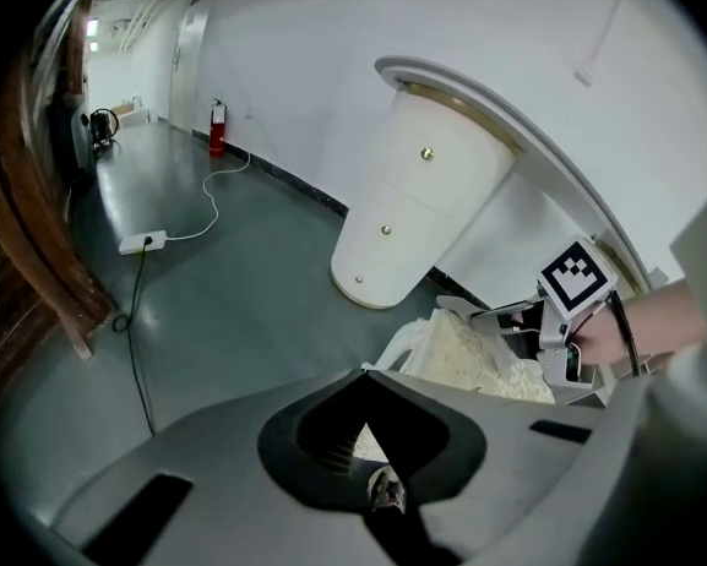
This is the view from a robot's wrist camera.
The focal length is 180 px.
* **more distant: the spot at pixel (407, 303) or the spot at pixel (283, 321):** The spot at pixel (407, 303)
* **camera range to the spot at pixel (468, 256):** 35 inches
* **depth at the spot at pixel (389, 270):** 24 inches
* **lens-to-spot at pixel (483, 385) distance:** 8 inches
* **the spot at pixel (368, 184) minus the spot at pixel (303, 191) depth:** -28 inches
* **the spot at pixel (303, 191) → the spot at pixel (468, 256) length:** 45 inches
